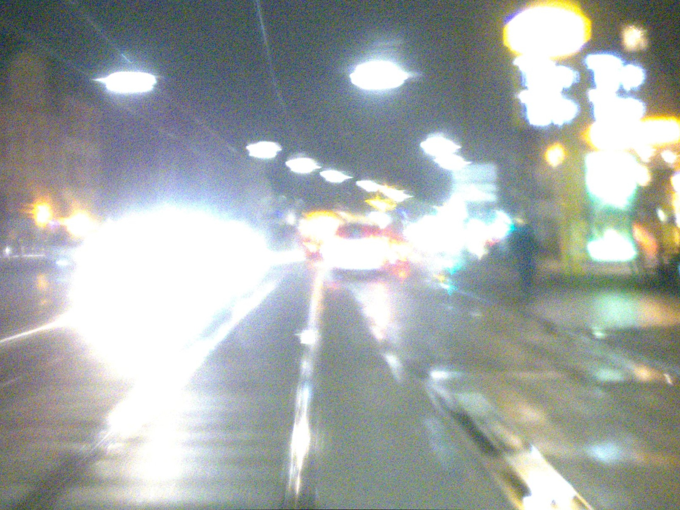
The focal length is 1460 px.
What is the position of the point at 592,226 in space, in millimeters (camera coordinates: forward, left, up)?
(41534, -7188, 817)

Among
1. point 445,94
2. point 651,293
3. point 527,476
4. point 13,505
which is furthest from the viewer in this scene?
point 445,94

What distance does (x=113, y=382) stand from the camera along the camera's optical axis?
15.1 meters

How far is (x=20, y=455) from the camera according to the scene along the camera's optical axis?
10286 millimetres

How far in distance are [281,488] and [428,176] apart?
52782 mm

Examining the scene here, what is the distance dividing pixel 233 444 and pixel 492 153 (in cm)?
5093

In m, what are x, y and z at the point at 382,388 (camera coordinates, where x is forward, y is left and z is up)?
(14.84, -0.43, -1.35)

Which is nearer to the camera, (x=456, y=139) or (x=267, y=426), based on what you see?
(x=267, y=426)

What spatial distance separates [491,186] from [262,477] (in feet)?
171

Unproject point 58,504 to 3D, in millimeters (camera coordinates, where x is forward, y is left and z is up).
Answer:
(8251, 1598, -1404)

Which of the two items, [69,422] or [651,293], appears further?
[651,293]

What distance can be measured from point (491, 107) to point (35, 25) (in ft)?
86.2

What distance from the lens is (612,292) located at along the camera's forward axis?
3541 centimetres

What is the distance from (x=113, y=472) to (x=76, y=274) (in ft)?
194

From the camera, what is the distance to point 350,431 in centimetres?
1135

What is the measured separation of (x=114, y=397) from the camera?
13889 millimetres

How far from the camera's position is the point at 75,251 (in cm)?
6799

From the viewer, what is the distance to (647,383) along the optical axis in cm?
1539

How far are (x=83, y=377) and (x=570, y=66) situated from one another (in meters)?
30.5

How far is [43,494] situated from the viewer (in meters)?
8.76

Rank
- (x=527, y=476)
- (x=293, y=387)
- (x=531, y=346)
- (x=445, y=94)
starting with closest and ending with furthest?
1. (x=527, y=476)
2. (x=293, y=387)
3. (x=531, y=346)
4. (x=445, y=94)

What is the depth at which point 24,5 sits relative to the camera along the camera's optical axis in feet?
113
